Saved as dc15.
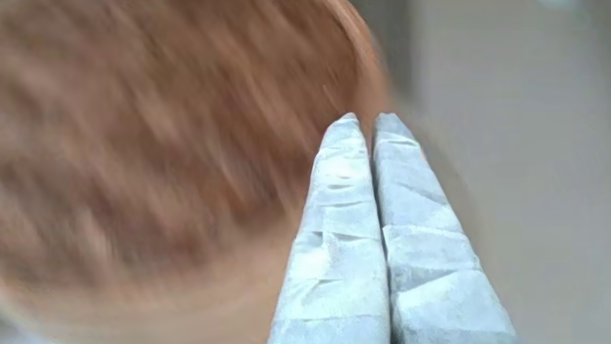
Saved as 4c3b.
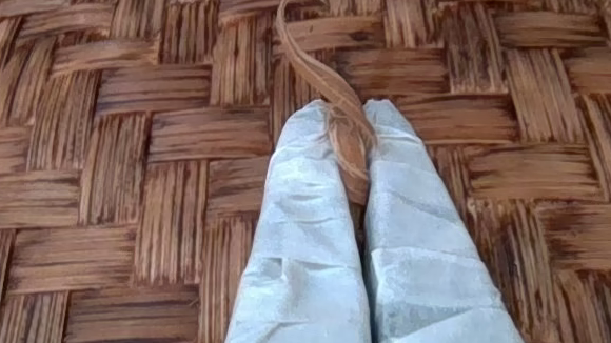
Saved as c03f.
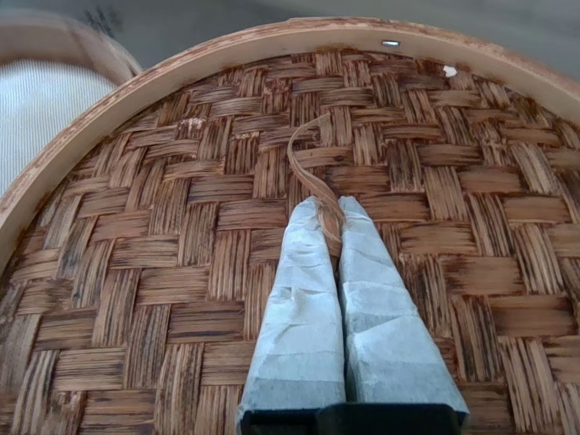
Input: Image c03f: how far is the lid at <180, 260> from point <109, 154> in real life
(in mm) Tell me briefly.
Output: Roughly 66 mm.
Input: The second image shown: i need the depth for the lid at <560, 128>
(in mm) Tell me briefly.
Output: That's 144 mm.
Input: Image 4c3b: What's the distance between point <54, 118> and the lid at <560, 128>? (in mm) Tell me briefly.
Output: Straight line: 112 mm.
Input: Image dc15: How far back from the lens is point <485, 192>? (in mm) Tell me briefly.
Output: The depth is 433 mm.
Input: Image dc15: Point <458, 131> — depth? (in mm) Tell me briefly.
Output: About 464 mm from the camera.
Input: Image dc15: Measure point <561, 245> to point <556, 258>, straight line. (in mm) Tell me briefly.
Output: It's about 11 mm.
